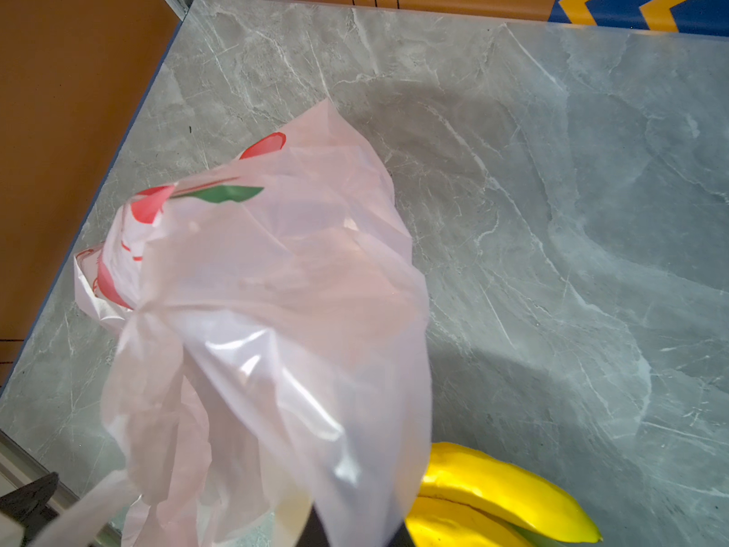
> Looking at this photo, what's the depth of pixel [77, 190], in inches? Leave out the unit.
19.7
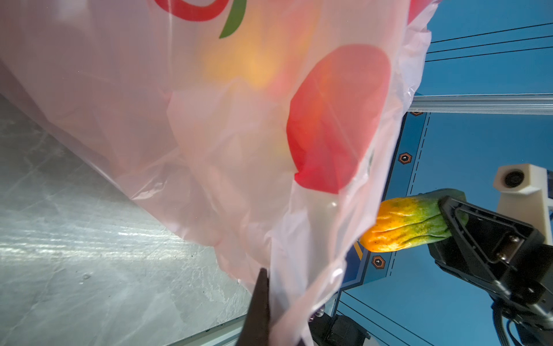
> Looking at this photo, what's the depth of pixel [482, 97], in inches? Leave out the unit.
24.4
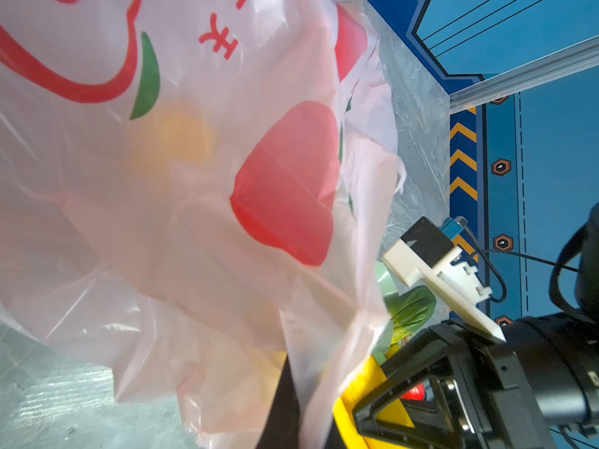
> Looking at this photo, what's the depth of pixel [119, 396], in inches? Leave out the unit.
8.7
